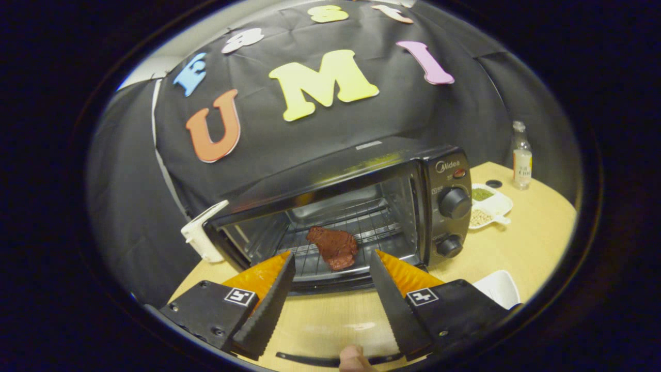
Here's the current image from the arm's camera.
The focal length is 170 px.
Give me the depth of the surface at (301,180).
(a) 20.3 centimeters
(b) 31.5 centimeters

a

the depth at the surface at (224,181)?
(a) 96.8 centimeters
(b) 56.4 centimeters
(c) 285.0 centimeters
(d) 166.1 centimeters

b

Can you tell me whether the surface at (300,140) or the surface at (209,215) is closer to the camera?
(a) the surface at (209,215)
(b) the surface at (300,140)

a

Estimate the distance from the camera to the surface at (384,210).
(a) 34.0 centimeters
(b) 16.0 centimeters
(c) 71.9 centimeters

a

How long would a straight line from the surface at (384,210) to the surface at (201,166) be?
(a) 107.4 centimeters
(b) 73.4 centimeters

b

What's the z-distance of the surface at (219,126) from the camera?
(a) 50.4 centimeters
(b) 104.1 centimeters

a

